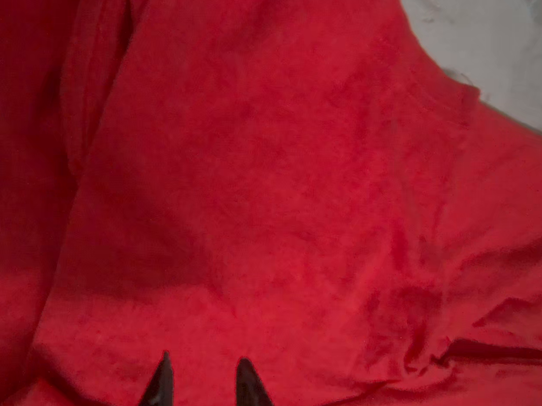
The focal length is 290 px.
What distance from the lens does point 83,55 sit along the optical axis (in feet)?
0.287

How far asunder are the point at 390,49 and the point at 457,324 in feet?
0.480

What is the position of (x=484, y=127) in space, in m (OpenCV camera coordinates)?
(0.106, -0.036, 0.181)

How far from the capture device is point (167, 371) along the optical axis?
0.264 feet

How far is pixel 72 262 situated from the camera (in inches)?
3.78

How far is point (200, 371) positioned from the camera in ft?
0.407

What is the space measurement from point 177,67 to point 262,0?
4.0 cm

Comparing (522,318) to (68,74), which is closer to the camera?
(68,74)

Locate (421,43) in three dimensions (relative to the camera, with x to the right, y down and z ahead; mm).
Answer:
(71, -73, 165)

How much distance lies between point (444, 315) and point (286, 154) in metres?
0.126

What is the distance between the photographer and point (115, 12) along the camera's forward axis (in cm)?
9.1

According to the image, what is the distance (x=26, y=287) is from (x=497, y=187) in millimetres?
234

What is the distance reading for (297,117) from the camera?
5.01 inches

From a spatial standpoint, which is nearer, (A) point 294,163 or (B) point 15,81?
(B) point 15,81

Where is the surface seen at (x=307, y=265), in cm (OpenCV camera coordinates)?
(1.5, 2.6, 14.0)

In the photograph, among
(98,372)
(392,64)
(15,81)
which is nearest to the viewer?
(15,81)

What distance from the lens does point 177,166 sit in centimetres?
10.8

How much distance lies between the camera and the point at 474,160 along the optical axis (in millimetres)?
181

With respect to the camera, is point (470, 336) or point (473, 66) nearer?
point (473, 66)

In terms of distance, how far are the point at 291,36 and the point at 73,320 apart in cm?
13.2

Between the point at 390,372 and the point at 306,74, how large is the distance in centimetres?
14.8

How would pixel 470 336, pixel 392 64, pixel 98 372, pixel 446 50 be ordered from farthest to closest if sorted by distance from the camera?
1. pixel 470 336
2. pixel 446 50
3. pixel 392 64
4. pixel 98 372

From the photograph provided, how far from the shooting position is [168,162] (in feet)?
0.348
